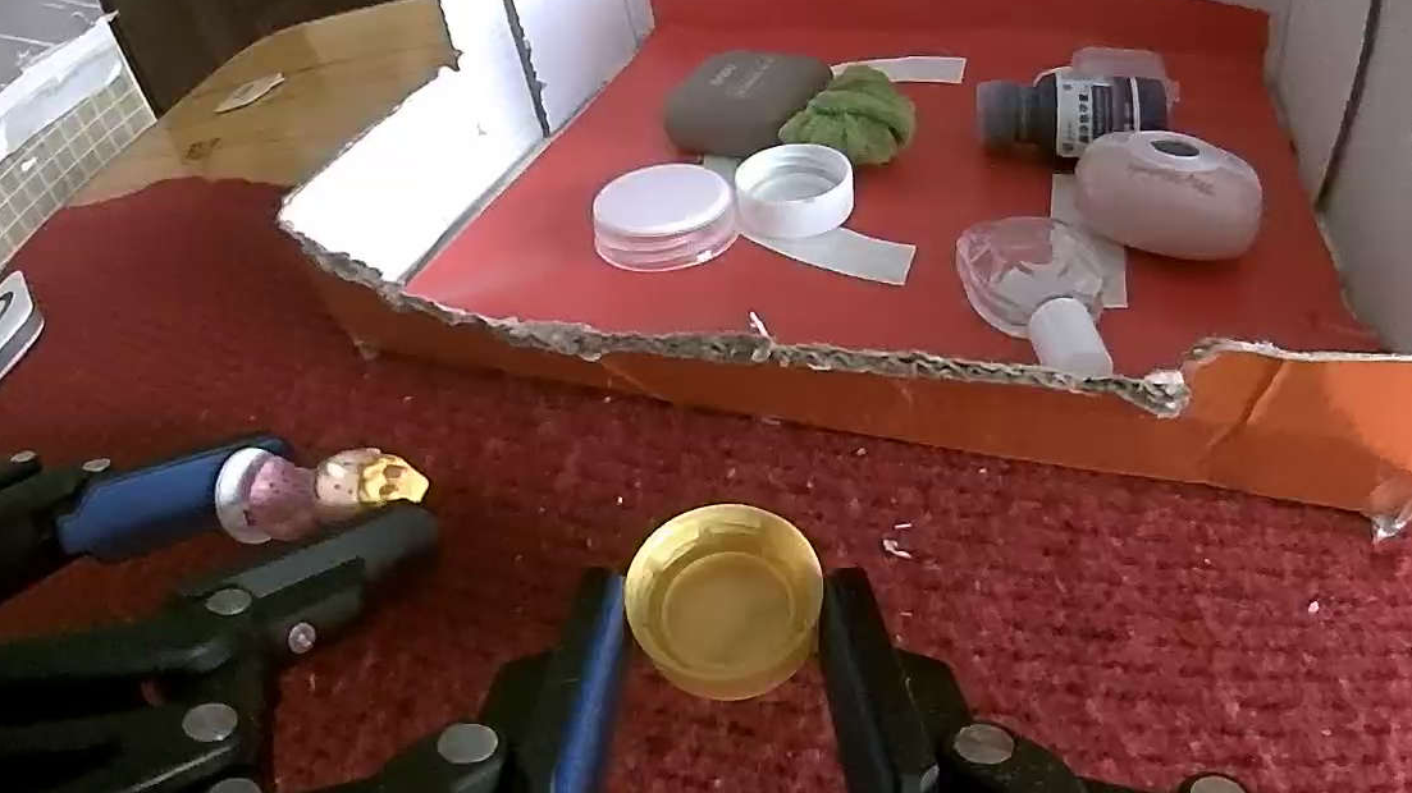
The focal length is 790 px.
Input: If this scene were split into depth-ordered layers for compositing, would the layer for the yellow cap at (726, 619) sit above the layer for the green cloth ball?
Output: yes
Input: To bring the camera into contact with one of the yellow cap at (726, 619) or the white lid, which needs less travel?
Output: the yellow cap
